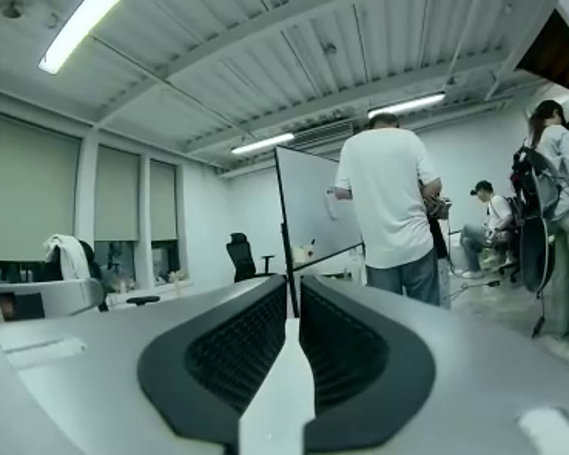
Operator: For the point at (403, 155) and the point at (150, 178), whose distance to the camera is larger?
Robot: the point at (150, 178)
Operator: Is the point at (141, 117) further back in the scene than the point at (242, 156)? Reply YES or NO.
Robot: NO
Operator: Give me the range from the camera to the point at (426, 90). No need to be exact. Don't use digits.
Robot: two hundred eighty-three centimetres
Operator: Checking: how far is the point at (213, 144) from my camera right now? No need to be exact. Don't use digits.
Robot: three hundred sixty-seven centimetres
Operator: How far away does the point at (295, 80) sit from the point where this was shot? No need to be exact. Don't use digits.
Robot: two hundred forty-eight centimetres
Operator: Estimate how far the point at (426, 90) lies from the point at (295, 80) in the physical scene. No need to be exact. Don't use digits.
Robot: two hundred sixteen centimetres
